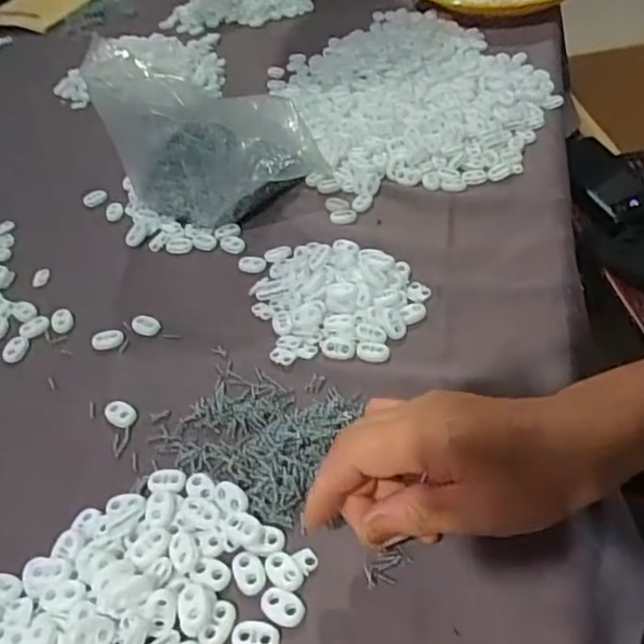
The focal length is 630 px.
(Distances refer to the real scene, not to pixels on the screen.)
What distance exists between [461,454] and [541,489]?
4.3cm

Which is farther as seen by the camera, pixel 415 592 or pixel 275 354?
pixel 275 354

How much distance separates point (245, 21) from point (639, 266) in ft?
1.929

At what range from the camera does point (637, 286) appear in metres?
0.667

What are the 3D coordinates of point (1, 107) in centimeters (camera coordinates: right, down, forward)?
(-48.9, -32.7, 96.3)

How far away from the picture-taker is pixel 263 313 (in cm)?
46.1

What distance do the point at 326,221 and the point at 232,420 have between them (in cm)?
21.3

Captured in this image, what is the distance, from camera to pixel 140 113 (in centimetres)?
45.9

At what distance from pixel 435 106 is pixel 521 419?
1.378 feet

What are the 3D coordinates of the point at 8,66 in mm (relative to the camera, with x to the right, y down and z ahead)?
(-458, -373, 922)

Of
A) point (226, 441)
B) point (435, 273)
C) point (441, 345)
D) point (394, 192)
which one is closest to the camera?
point (226, 441)

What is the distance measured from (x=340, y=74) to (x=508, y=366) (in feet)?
1.416

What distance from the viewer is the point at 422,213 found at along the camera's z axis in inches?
20.73

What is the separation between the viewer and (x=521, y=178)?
55.0 centimetres

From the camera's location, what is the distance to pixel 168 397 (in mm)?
414

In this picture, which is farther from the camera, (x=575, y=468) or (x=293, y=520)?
(x=293, y=520)

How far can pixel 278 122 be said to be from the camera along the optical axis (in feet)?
1.583

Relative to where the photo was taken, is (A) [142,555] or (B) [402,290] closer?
(A) [142,555]

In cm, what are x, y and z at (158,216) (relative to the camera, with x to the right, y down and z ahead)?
(-14.2, -9.1, 54.7)

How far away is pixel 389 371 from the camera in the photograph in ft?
1.352

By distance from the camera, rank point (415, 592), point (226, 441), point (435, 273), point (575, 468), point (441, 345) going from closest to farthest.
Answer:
point (575, 468) → point (415, 592) → point (226, 441) → point (441, 345) → point (435, 273)

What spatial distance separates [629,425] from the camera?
286 mm

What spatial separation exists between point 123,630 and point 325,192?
38.3 centimetres
